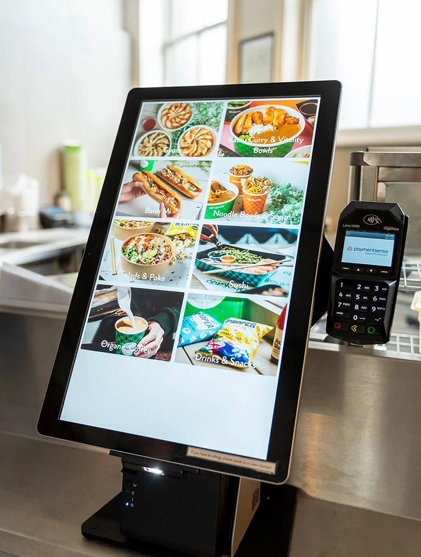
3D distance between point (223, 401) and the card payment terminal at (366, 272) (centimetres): 23.7
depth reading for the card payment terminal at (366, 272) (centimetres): 89.2
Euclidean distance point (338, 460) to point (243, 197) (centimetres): 36.8
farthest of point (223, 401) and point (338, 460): point (338, 460)
